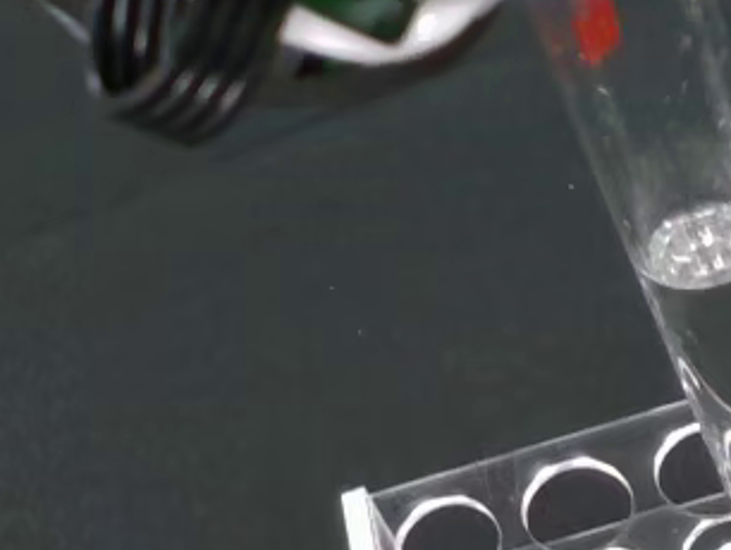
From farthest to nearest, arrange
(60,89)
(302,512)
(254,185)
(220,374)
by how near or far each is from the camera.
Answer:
(60,89), (254,185), (220,374), (302,512)

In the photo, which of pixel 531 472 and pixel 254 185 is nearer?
pixel 531 472

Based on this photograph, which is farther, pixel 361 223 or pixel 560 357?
pixel 361 223

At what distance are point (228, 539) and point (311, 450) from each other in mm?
31

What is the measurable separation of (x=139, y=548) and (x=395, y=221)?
114 mm

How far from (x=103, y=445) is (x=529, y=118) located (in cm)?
14.7

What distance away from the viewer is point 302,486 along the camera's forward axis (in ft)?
1.179

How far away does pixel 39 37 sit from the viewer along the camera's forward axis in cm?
51.1

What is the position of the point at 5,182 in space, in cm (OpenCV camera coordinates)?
(-11.6, -3.0, 46.8)

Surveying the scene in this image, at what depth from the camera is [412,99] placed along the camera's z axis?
1.412ft

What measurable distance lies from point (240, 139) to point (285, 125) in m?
0.015

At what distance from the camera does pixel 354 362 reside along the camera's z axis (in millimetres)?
378

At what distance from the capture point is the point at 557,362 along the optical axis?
14.12 inches

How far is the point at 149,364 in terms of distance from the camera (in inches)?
15.77

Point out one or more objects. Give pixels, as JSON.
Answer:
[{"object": "upright test tube", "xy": [701, 245]}]

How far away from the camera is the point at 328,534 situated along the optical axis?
1.143 ft

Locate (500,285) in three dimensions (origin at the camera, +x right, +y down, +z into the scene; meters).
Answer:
(0.034, 0.003, 0.379)

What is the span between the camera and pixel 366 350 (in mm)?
379
